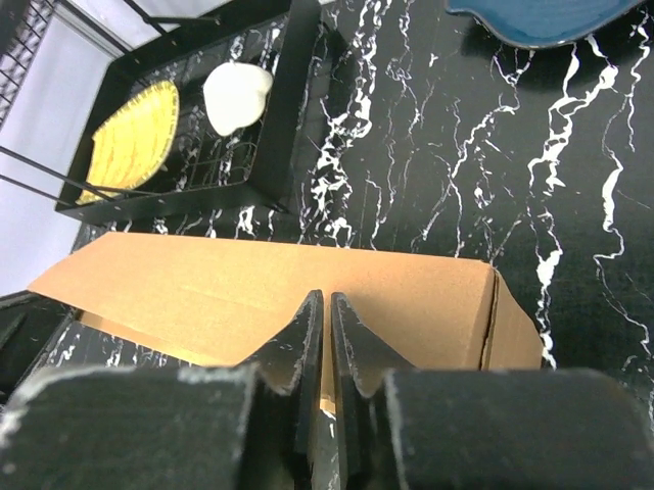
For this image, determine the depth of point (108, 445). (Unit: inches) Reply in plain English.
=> Relative to the camera, point (108, 445) sits at a depth of 1.2 in.
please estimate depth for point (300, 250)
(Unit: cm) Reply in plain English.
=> Point (300, 250) is at a depth of 17.9 cm.
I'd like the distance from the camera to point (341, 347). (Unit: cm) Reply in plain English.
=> Point (341, 347) sits 9.8 cm from the camera.
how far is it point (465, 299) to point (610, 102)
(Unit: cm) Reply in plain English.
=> Going straight from point (465, 299) to point (610, 102) covers 28.1 cm.
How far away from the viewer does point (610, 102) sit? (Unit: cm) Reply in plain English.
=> Looking through the camera, point (610, 102) is about 30.6 cm away.
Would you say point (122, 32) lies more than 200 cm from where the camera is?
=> nope
